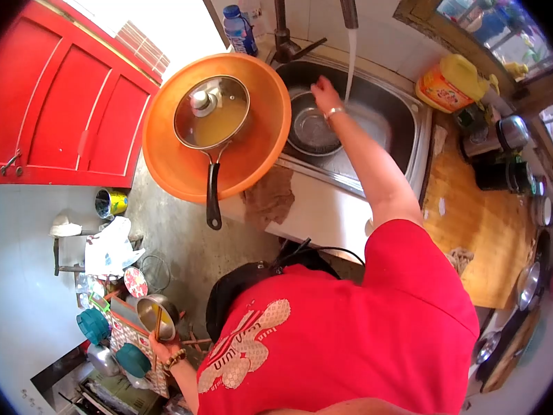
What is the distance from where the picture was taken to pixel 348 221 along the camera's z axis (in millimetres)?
516

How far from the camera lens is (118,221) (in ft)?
3.56

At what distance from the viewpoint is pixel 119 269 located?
3.539 feet

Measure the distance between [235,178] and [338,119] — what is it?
291mm

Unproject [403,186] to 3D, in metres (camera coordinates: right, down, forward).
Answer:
(0.217, -0.037, 0.314)

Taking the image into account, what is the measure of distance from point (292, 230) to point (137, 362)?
1.25 metres

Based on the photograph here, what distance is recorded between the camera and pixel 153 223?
132.5 centimetres

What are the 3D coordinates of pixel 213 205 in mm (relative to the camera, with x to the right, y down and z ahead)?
(-123, -4, 401)

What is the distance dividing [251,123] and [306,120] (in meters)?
0.25

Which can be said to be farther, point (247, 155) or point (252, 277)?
point (247, 155)

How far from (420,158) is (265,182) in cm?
45.2

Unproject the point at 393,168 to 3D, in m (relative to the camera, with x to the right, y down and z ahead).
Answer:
(0.207, -0.070, 0.331)

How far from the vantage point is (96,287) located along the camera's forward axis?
3.438 feet

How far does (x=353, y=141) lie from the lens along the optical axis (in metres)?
0.38

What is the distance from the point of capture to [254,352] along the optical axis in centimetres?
20.7

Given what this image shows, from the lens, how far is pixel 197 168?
51.7cm

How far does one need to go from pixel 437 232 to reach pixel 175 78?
2.714ft

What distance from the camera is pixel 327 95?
1.379 feet

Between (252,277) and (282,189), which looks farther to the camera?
(282,189)

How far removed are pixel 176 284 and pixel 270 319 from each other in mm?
1368
